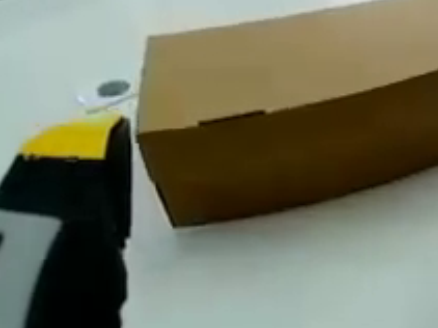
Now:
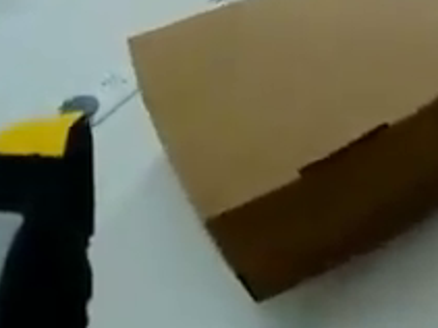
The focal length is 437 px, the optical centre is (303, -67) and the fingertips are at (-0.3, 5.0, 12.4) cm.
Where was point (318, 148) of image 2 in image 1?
[224, 115]
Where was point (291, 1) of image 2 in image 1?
[280, 28]
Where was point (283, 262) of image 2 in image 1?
[198, 197]
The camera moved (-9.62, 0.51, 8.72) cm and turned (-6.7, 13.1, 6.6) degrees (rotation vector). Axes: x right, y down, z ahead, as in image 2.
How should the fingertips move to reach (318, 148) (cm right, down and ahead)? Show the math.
Match in image 1: (224, 115)
Lens distortion: significant, but it mostly cancels in the depth
Without the rotation = (224, 115) rotated by (6.7, -13.1, -6.6) degrees = (140, 81)
Shift in x = 140 - 318 = -178 px
Pixels from centre = 140 - 303 = -163 px
Depth = (focal length × move right - pixels from centre × move ahead) / shift = (437 × (-9.62) - (-163) × 8.72) / (-178) = (-4203.94 - (-1421.36)) / (-178) = -2782.58 / (-178) = 15.6 cm
Right of the camera ≈ 0.6 cm
Down from the camera ≈ 8.4 cm
Offset = (right, down, depth) - fingertips = (0.6, 8.4, 15.6) - (-0.3, 5.0, 12.4) = (0.9, 3.4, 3.2) cm
Would the fingertips close on that exact spot? no
